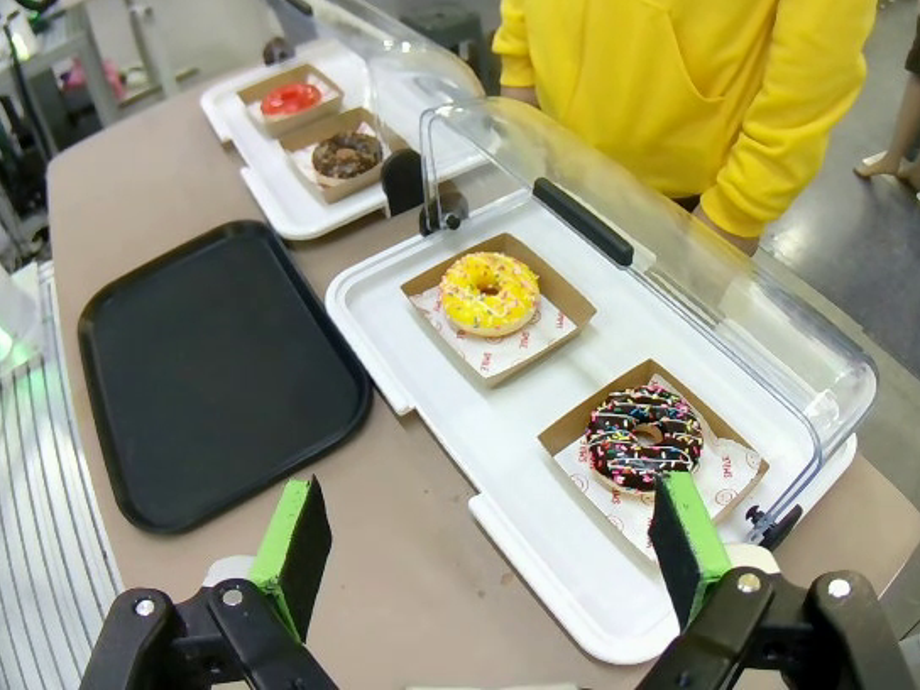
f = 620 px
What does the yellow donut measure across? Give it in m.

0.093

